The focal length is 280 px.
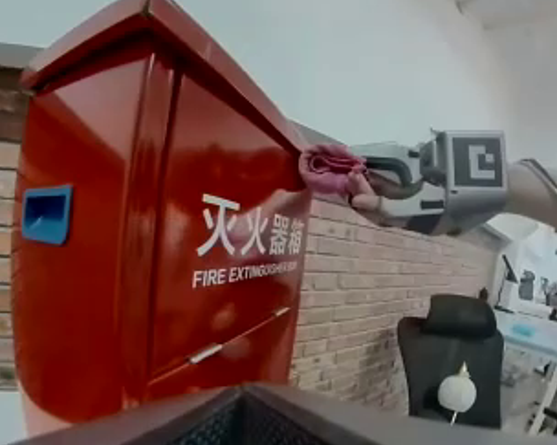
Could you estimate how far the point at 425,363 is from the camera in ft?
3.150

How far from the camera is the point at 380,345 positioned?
1.181m

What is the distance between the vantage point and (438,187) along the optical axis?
237mm

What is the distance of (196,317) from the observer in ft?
0.593

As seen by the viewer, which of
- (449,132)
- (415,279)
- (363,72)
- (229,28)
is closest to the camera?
(449,132)

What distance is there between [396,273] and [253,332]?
3.606ft

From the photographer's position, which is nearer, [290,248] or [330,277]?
[290,248]

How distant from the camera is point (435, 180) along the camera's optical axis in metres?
0.242

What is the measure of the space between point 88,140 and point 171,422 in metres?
0.155

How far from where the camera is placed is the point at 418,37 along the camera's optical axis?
1.048 m

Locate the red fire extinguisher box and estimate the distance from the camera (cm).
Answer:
(151, 217), 13.8 cm

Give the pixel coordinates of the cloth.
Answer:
[328, 169]

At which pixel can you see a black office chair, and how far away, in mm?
(446, 347), 982 mm

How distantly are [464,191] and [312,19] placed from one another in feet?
2.311

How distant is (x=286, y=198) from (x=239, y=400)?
9.69 inches

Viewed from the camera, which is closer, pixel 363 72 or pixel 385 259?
pixel 363 72

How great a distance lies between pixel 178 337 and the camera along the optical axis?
16.4cm

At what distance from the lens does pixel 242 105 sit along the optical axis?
21.0cm

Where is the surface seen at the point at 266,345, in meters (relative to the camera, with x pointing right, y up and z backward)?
(-0.012, -0.146, -0.310)

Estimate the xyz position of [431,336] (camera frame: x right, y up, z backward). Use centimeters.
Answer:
(63.9, -45.0, -102.9)
